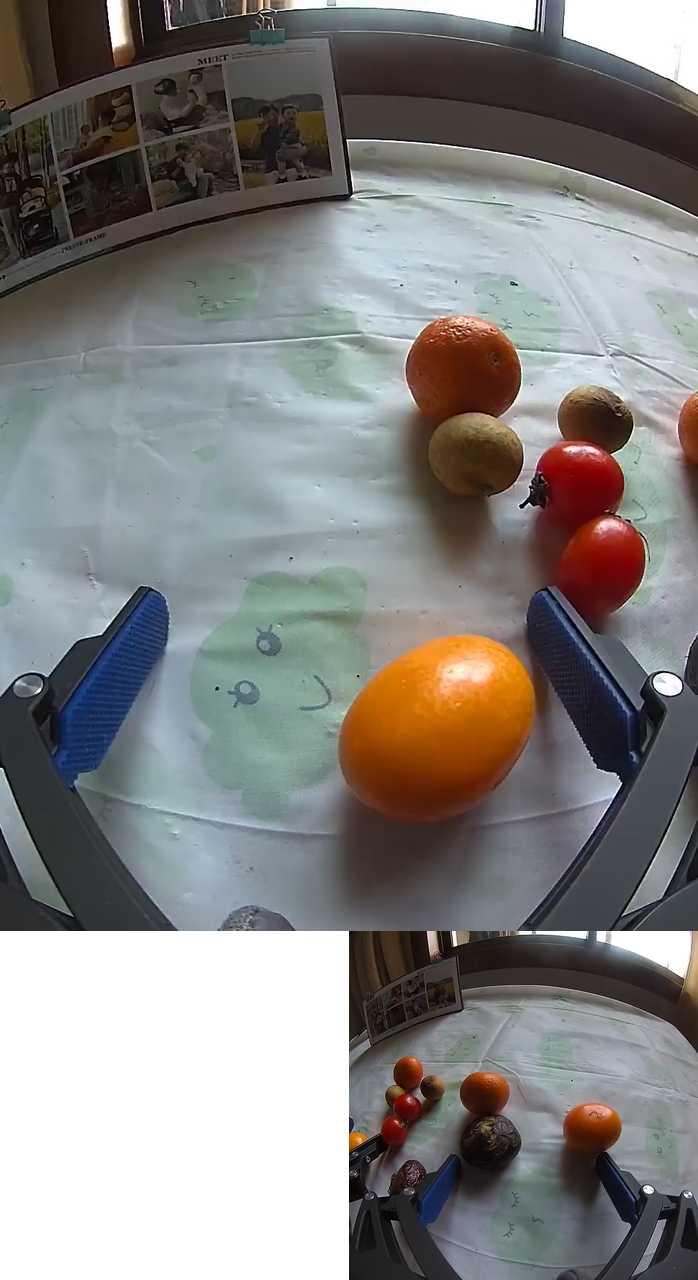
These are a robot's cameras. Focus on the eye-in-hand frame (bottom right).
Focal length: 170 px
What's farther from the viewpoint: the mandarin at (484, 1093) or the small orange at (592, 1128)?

The mandarin

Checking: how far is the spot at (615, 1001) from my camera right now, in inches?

12.1 inches

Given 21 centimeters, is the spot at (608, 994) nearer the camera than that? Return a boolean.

False

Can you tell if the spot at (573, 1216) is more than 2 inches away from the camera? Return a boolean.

True

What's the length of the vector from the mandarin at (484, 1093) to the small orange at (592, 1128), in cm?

7.6 centimeters

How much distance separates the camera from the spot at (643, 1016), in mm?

297 millimeters

